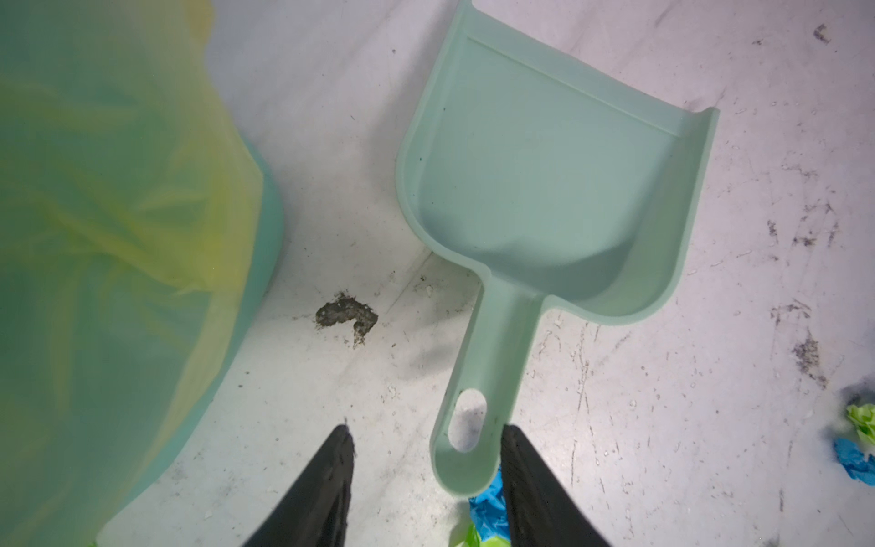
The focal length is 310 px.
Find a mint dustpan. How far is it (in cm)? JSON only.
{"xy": [545, 189], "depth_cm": 16.7}
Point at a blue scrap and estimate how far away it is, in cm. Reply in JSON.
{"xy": [488, 508], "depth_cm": 14.5}
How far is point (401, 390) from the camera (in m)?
0.164
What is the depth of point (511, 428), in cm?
9.2
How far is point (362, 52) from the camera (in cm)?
16.6
